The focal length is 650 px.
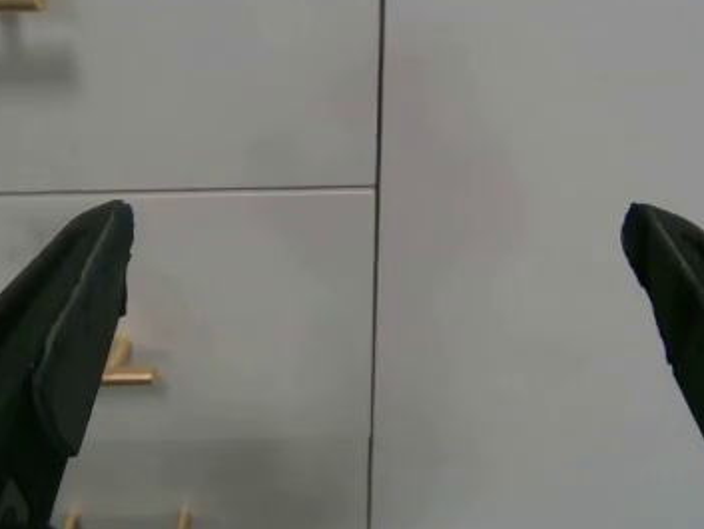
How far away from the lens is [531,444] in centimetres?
53.3

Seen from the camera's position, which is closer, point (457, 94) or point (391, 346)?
point (457, 94)

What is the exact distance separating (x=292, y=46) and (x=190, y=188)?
0.095 meters

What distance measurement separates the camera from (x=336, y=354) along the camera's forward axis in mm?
428

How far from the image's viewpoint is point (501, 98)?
0.302 metres

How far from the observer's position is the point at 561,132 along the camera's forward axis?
31.7 cm

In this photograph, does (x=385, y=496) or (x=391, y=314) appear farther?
(x=385, y=496)

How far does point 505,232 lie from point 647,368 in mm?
183

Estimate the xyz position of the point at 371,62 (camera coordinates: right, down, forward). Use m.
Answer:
(0.008, -0.089, 0.284)

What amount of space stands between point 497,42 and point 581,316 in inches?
8.06

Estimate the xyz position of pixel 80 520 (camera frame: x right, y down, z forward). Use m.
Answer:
(-0.244, 0.228, 0.586)

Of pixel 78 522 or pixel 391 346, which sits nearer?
pixel 391 346

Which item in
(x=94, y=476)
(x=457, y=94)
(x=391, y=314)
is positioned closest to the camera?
(x=457, y=94)

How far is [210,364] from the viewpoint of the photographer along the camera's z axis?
1.398 ft

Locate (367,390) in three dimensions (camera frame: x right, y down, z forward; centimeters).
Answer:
(1.0, 8.7, 46.1)

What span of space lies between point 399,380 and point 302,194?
177 millimetres

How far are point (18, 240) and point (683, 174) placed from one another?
1.149ft

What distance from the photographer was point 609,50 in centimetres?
28.7

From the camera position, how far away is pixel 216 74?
28.3 cm

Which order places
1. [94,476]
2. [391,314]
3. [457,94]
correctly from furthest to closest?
[94,476]
[391,314]
[457,94]

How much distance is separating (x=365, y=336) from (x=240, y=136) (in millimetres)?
165

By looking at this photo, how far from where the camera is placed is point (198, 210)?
335 millimetres

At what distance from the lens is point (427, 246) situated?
367mm
